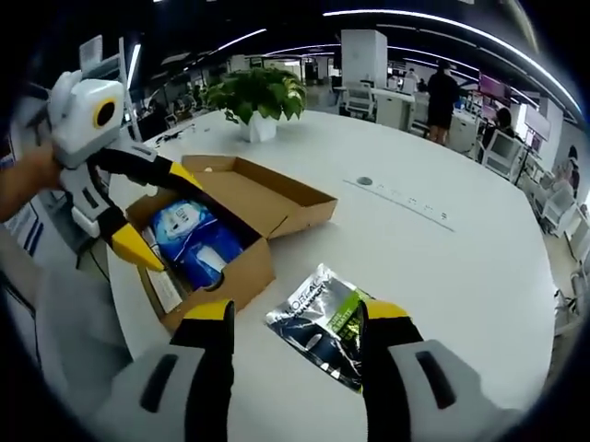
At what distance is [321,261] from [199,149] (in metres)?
0.715

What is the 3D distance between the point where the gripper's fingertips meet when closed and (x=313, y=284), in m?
0.139

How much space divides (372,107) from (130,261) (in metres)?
3.299

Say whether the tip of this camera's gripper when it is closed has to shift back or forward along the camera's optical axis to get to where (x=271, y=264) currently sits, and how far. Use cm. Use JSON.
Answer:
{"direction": "forward", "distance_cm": 12.1}

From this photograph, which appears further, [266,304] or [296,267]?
[296,267]

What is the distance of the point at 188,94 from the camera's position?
4.739 m

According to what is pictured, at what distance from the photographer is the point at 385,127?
0.817 m

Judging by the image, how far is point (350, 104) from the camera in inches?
108.93

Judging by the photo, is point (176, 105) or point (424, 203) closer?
point (424, 203)

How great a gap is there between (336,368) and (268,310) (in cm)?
11.7

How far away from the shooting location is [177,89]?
14.636 ft

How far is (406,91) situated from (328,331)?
5670 millimetres

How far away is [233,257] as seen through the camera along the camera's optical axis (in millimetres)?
237

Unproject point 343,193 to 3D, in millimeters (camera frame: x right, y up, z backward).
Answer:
(106, 52, -415)

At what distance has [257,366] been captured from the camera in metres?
0.178

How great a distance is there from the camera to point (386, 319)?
0.073m

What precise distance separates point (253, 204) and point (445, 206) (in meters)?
0.433

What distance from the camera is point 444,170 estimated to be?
19.36 inches

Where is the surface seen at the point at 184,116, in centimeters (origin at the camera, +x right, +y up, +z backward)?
(-329.7, 302.9, -454.1)

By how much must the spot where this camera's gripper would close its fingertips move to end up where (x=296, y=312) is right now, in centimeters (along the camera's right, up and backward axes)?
(-1.0, -6.8, -10.4)

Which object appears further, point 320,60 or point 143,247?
point 320,60

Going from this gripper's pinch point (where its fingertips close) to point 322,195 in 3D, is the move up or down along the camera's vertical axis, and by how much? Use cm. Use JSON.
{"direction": "up", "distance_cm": 9.4}

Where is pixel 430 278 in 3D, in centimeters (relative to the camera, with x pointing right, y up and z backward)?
(21.6, -9.7, -24.2)

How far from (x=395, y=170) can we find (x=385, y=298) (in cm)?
38.8

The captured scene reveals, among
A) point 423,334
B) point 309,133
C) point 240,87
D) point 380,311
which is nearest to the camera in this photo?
point 380,311

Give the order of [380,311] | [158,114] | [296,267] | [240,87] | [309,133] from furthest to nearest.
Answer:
1. [158,114]
2. [309,133]
3. [240,87]
4. [296,267]
5. [380,311]

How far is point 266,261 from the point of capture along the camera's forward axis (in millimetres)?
237
